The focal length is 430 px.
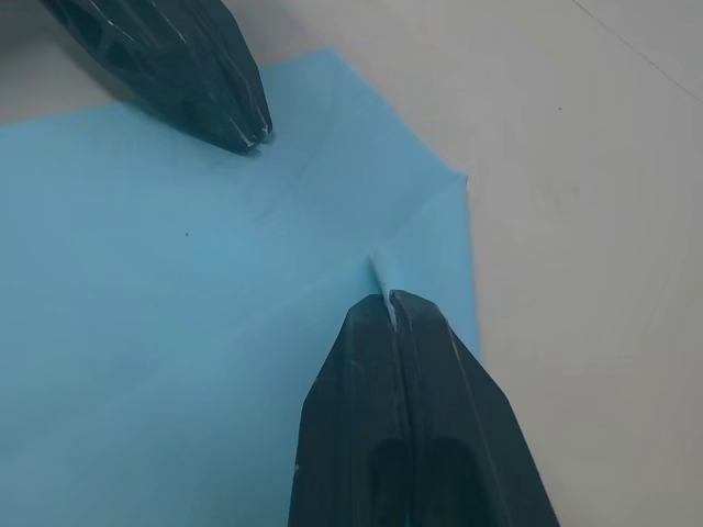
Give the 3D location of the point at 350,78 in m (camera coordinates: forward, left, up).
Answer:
(0.149, 0.000, 0.064)

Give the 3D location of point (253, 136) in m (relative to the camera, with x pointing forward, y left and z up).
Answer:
(0.118, 0.027, 0.034)

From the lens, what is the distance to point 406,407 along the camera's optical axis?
6.2 centimetres

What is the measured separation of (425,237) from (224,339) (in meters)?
0.060

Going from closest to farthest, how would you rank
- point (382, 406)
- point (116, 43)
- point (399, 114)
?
point (382, 406) < point (116, 43) < point (399, 114)

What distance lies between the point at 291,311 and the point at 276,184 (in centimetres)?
3.7

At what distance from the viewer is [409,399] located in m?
0.063

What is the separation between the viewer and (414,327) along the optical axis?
74mm

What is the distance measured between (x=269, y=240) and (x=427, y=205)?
0.155ft

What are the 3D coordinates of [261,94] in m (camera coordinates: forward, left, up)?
(0.118, 0.025, 0.046)

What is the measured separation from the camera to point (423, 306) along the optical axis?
8.2 centimetres

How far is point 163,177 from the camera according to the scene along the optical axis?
0.371ft

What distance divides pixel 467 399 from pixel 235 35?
107 mm

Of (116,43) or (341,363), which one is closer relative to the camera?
(341,363)

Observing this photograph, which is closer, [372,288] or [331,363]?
[331,363]

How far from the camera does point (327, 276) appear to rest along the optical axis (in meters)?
0.108

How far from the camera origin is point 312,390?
0.068 metres

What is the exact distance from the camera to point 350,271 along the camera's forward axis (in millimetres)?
110

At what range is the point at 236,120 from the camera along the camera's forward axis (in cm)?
11.4

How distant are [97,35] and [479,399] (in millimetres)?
116

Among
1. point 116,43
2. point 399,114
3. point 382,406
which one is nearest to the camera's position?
point 382,406

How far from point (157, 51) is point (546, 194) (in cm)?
12.8

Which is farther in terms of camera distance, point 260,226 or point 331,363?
point 260,226
